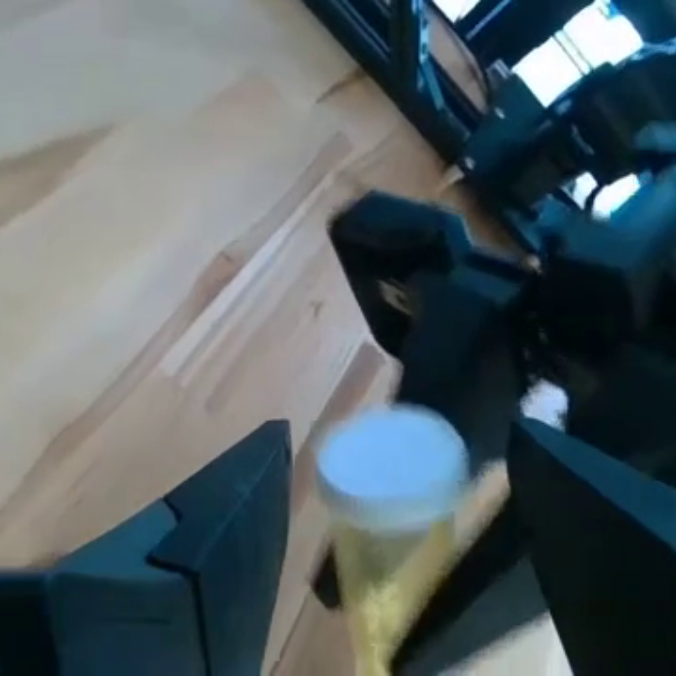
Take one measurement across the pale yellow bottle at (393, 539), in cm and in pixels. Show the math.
Real size: about 2.3 cm
Endpoints: (334, 551), (454, 527)
Size in pixels = sqrt((454 - 334)^2 + (551 - 527)^2) = 122 px
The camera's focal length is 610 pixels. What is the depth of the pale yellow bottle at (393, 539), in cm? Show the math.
Depth = focal length * real size / size in pixels = 610 * 2.3 / 122 = 11.5 cm
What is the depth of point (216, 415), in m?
0.31
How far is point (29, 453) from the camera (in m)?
0.25
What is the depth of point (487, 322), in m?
0.15
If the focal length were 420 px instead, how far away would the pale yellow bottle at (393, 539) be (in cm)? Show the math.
Depth = focal length * real size / size in pixels = 420 * 2.3 / 122 = 7.9 cm
